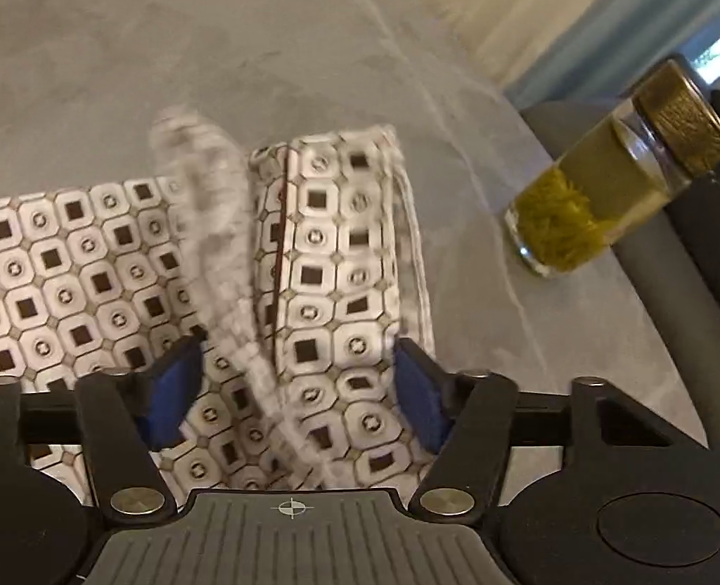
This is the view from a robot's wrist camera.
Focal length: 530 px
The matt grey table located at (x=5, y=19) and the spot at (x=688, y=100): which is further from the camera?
spot at (x=688, y=100)
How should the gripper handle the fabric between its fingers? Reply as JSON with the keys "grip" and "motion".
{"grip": "pinch a fold of the cloth gently but firmly", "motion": "lift slowly so the cloth does not slip or snag"}
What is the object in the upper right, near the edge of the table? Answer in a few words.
A clear bottle of yellowish-green liquid
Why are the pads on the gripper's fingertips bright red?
The fingertip pads are not red; they are dark blue.
